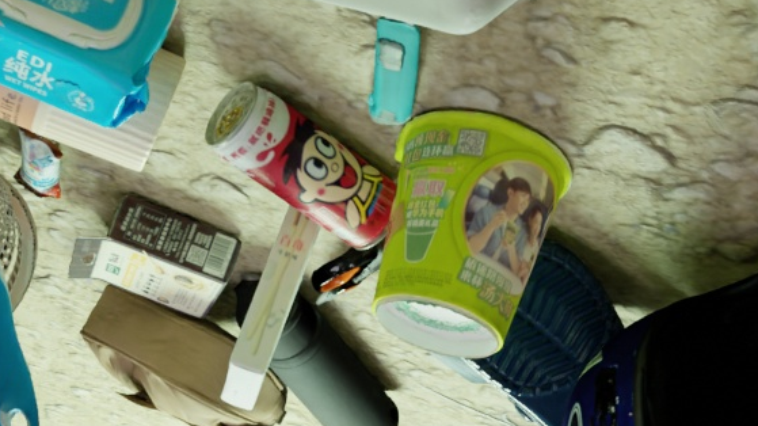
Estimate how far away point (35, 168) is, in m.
0.962
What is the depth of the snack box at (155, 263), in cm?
104.4
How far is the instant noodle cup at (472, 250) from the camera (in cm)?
75.9
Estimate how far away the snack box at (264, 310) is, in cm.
87.1
